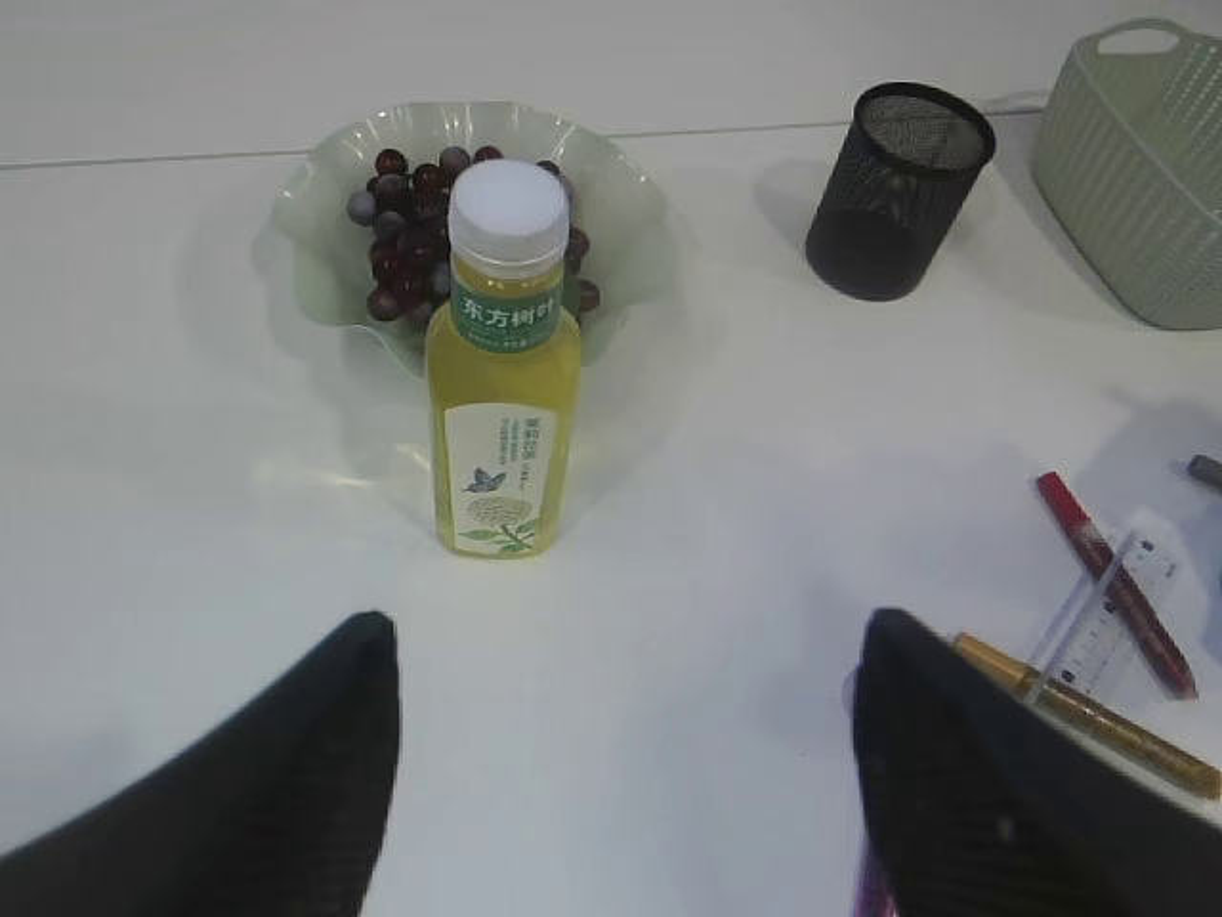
The bottle measures 5.9 centimeters across.
Side to side, the width of the white cap is about 3.9 centimeters.
